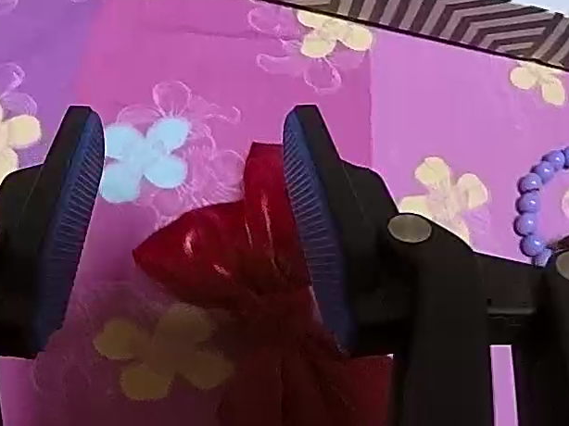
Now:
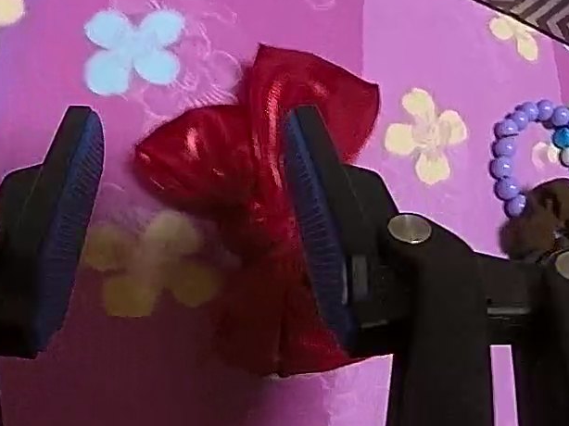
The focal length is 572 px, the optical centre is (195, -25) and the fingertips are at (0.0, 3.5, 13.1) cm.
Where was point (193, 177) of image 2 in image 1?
[197, 275]
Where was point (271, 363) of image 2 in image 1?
out of view
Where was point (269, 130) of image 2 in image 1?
[262, 221]
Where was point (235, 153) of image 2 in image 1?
[230, 249]
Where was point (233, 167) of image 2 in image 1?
[231, 262]
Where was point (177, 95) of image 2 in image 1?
[185, 197]
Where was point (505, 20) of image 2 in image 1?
[527, 67]
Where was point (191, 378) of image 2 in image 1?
out of view
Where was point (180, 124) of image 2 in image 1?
[181, 226]
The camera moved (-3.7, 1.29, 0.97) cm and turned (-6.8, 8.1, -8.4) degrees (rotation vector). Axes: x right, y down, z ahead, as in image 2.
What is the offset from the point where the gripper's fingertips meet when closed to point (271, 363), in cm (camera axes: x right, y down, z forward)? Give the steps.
Match in image 1: out of view, so can't triangulate
Depth by eye ≈ 14.0 cm
Right of the camera ≈ 2.2 cm
Down from the camera ≈ 11.5 cm
Offset = (right, down, depth) − fingertips = (2.2, 11.5, 14.0) − (0.0, 3.5, 13.1) = (2.2, 8.0, 0.9) cm
Between the fingers? no
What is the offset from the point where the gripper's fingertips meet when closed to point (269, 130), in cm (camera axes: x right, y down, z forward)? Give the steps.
Match in image 1: (262, 221)
Lens distortion: significant, but it mostly cancels in the depth
Corrected for the turn = (262, 221) rotated by (6.8, -8.1, 8.4) degrees = (150, 145)
Disparity in x = 150 − 269 = -119 px
Pixels from centre = 150 − 195 = -45 px
Depth = (focal length × move right − pixels from centre × move ahead) / disparity = (572 × (-3.7) − (-45) × 0.97) / (-119) = (-2116.4 − (-43.65)) / (-119) = -2072.75 / (-119) = 17.4 cm
Right of the camera ≈ 2.3 cm
Down from the camera ≈ 4.9 cm
Offset = (right, down, depth) − fingertips = (2.3, 4.9, 17.4) − (0.0, 3.5, 13.1) = (2.3, 1.4, 4.3) cm
Between the fingers? no
